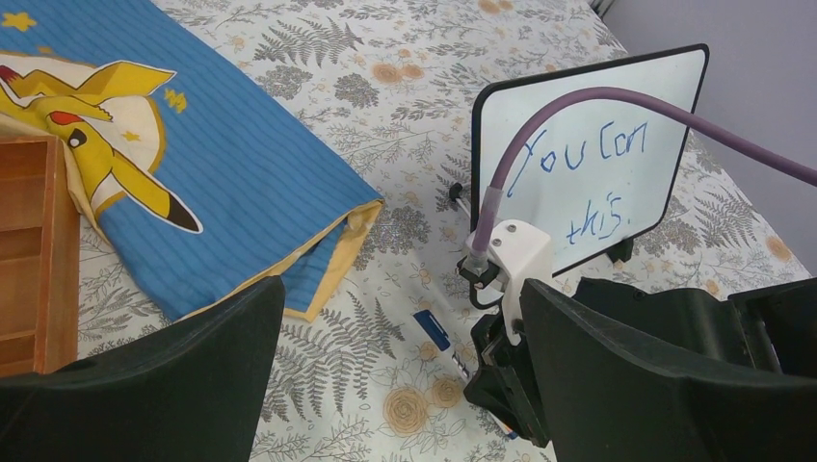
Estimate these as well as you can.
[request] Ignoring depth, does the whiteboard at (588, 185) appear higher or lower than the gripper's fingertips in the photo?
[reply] Higher
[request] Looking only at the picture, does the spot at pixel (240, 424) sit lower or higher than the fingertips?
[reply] Lower
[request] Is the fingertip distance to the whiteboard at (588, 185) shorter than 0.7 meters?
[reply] Yes
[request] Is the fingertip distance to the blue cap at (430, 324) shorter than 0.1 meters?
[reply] No
